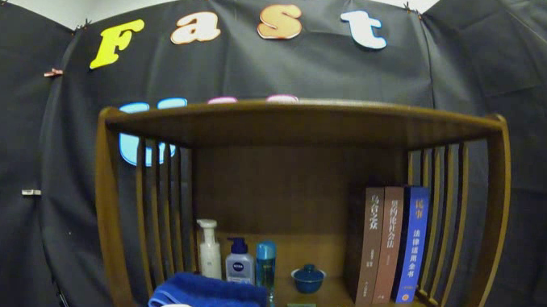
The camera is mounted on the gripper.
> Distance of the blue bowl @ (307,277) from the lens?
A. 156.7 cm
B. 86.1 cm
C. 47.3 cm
C. 47.3 cm
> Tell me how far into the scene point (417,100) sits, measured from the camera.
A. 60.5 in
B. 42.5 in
B. 42.5 in
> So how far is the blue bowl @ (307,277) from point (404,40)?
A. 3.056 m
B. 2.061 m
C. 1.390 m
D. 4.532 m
C. 1.390 m
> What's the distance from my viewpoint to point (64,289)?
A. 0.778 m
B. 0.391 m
A. 0.778 m
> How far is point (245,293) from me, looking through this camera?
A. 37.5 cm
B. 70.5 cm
A. 37.5 cm
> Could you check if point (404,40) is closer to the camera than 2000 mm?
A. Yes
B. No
A. Yes
